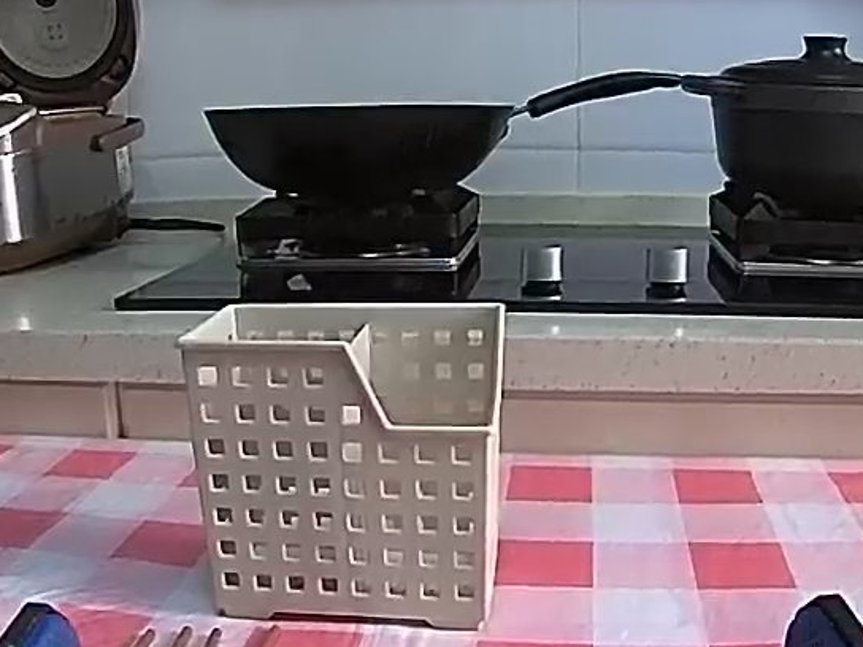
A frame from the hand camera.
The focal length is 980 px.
The basket is roughly 5.7 in across.
The distance between the lens and the basket is 17.8 in.
The distance of the basket seen at (343,427) from the black pot seen at (836,133) is about 22.9 in.
